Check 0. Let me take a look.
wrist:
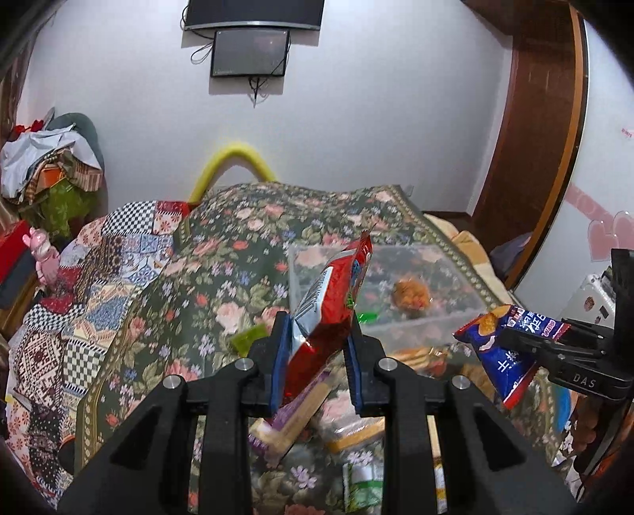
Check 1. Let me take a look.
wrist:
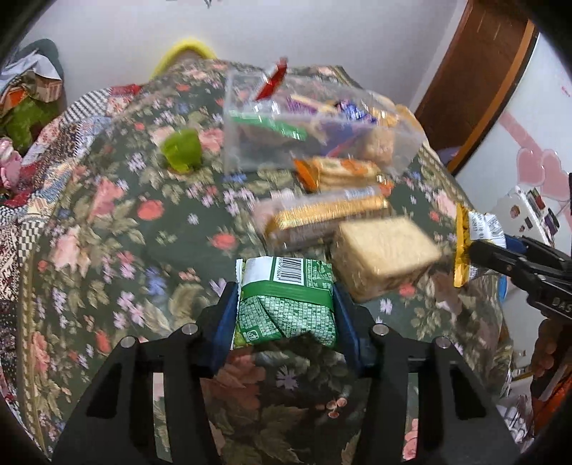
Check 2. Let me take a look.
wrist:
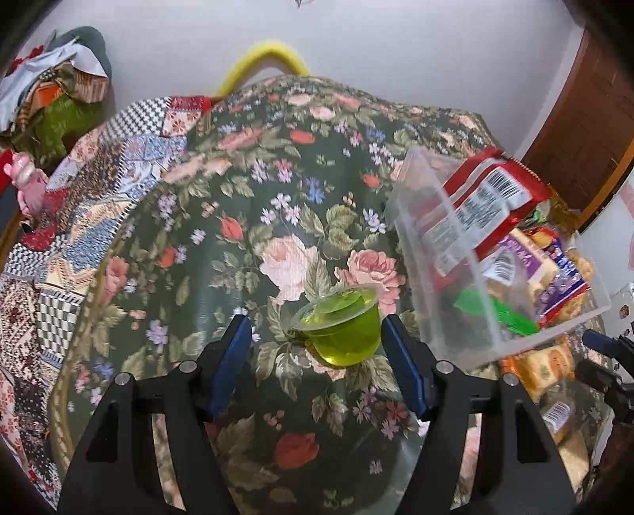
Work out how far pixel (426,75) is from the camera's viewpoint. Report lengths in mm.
1002 mm
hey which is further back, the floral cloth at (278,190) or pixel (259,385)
the floral cloth at (278,190)
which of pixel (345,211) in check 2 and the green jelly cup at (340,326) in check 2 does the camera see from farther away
pixel (345,211) in check 2
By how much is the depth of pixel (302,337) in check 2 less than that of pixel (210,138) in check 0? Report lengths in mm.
996 mm
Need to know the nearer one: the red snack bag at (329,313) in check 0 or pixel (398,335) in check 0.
the red snack bag at (329,313) in check 0
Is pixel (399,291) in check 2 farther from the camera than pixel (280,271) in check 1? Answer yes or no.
yes
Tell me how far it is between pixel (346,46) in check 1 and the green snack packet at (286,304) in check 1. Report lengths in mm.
1766 mm
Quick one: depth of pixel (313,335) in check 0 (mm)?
91 mm
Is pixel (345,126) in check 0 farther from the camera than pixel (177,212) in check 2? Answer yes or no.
yes
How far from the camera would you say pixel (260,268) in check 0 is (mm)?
390 mm
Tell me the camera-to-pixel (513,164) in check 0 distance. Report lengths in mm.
1431 mm
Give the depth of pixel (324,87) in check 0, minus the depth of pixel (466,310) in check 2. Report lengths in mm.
1046 mm
